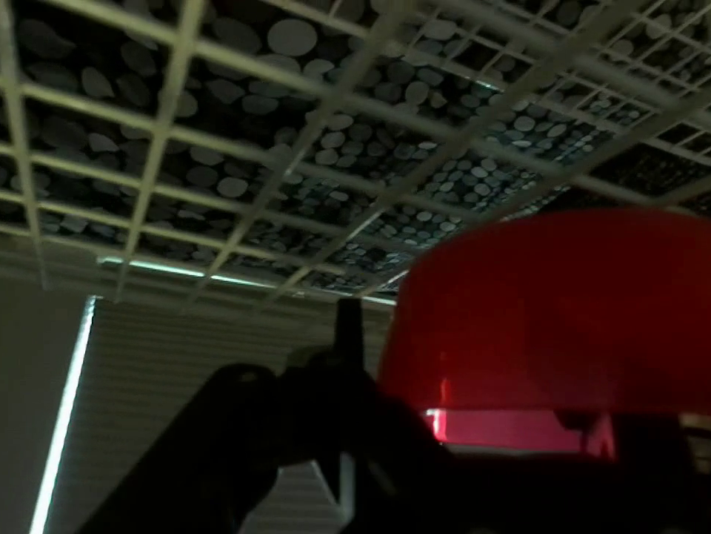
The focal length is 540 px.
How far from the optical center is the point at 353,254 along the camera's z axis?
16.8 centimetres

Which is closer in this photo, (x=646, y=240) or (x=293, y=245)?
(x=646, y=240)

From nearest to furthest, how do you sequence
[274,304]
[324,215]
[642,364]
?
[642,364], [324,215], [274,304]

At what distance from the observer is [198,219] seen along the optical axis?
15.1 cm

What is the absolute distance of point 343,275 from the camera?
183mm

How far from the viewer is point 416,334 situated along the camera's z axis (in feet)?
0.413

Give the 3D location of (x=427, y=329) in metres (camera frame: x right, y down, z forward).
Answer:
(0.016, 0.014, 0.124)

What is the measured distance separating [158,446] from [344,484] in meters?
0.037

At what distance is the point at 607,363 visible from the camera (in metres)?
0.104

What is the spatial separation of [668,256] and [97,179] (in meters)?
0.130

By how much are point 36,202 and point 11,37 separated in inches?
2.58

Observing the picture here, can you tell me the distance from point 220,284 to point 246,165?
0.084 meters

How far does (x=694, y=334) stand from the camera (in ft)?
0.341

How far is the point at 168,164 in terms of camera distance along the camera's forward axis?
12.6 cm

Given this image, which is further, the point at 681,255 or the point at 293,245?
the point at 293,245

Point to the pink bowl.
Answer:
(591, 311)

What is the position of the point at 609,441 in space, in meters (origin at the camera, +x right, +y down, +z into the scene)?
(0.044, 0.030, 0.094)

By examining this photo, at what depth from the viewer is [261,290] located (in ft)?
0.664
